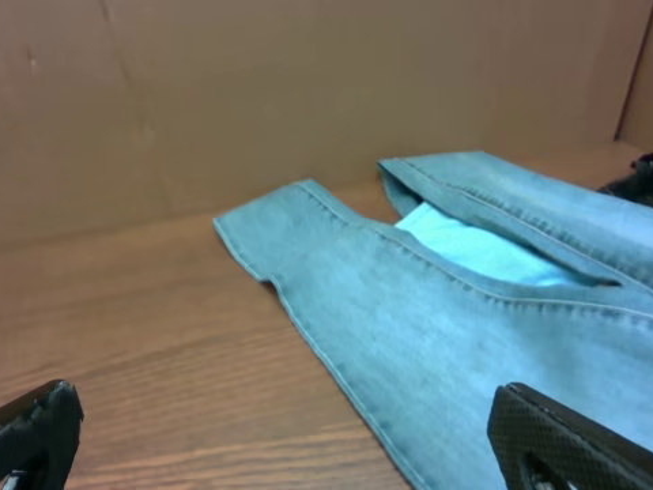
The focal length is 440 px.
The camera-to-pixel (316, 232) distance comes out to fifty-four centimetres.
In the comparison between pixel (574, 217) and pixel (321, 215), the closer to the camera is pixel (574, 217).
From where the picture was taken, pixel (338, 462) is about thirty-one centimetres away.
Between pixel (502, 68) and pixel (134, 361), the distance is fifty-seven centimetres.
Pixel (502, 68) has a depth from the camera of sixty centimetres.
